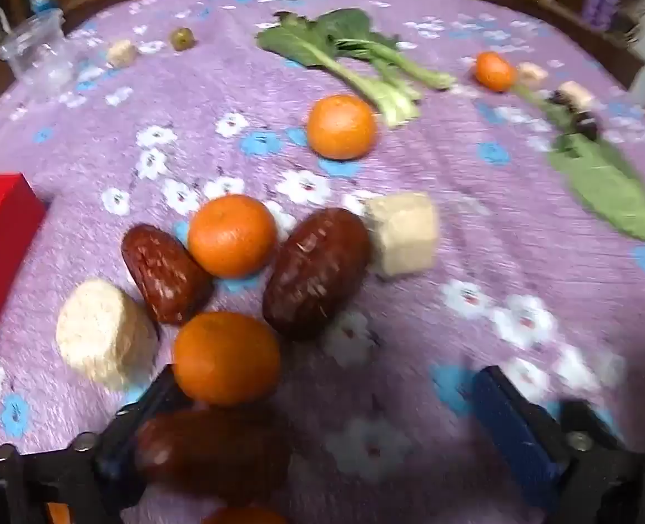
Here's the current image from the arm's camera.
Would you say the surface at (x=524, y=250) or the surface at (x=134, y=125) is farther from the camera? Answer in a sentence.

Between the surface at (x=134, y=125) and the surface at (x=524, y=250), the one that lies farther from the camera is the surface at (x=134, y=125).

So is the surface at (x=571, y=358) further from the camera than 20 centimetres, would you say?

nope

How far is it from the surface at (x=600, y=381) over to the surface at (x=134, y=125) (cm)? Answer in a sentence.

Taking depth into account, the surface at (x=600, y=381) and the surface at (x=134, y=125) are 31.2 centimetres apart.

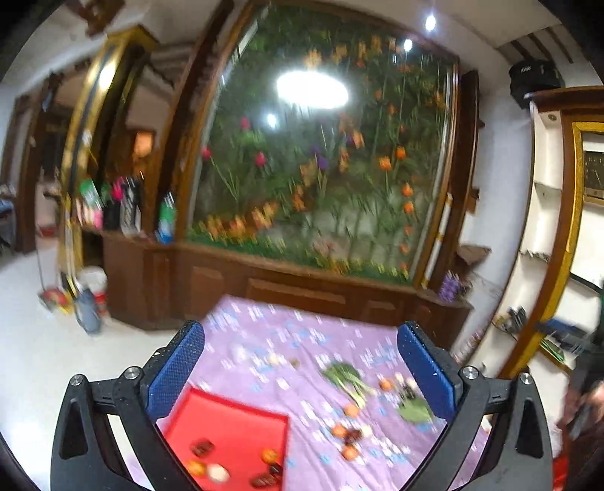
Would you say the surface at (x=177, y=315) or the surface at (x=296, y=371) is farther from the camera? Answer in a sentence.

Between the surface at (x=296, y=371) and the surface at (x=177, y=315), the one that lies farther from the camera is the surface at (x=177, y=315).

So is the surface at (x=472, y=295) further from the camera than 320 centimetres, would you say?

nope

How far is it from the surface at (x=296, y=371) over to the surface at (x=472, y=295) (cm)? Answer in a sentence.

Taking depth into account, the surface at (x=296, y=371) and the surface at (x=472, y=295) are 182.8 centimetres apart.

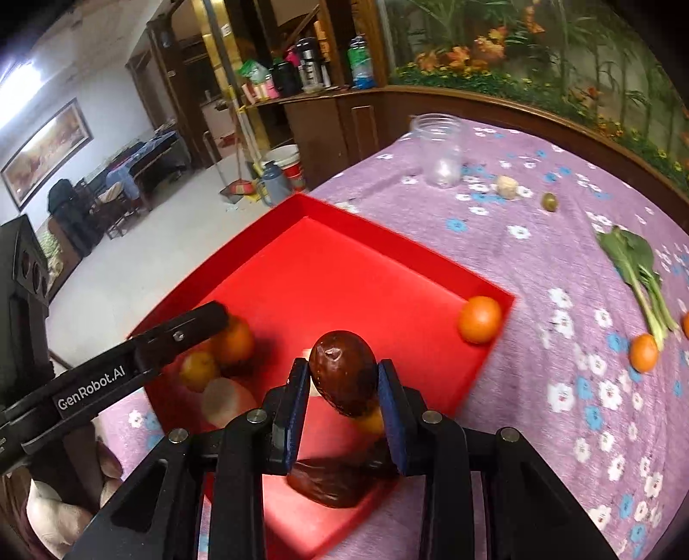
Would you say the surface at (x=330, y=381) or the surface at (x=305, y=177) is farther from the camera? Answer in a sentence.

Between the surface at (x=305, y=177) and the surface at (x=330, y=381), the one that lies farther from the camera is the surface at (x=305, y=177).

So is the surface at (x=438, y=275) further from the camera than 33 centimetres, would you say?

nope

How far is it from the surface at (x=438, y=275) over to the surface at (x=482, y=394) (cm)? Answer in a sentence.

Taking depth into account, the surface at (x=438, y=275) and the surface at (x=482, y=394) are 9.8 centimetres apart.

